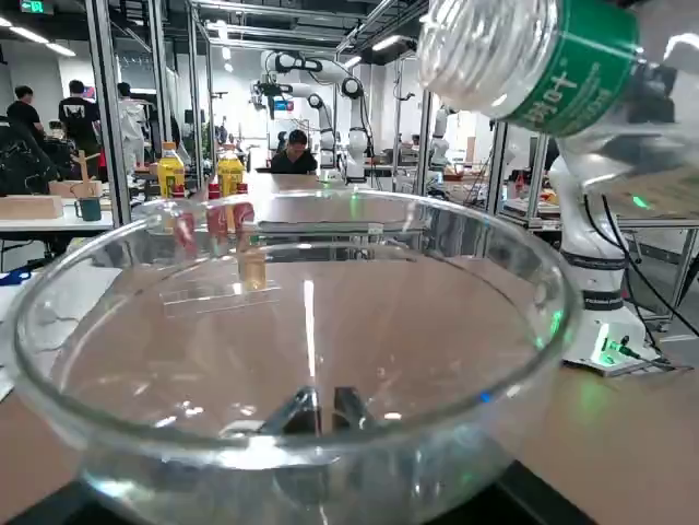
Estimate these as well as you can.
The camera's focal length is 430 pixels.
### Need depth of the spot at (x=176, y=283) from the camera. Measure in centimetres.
15.0 centimetres.

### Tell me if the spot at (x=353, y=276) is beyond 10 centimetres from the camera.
yep

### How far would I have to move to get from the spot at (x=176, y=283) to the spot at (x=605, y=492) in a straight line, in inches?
Straight line: 22.7 inches.

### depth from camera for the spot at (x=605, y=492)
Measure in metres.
0.506 metres, roughly.

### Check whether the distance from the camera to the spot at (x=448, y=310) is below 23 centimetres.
yep

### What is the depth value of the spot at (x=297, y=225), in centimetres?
The camera is 17.0 centimetres from the spot at (x=297, y=225).

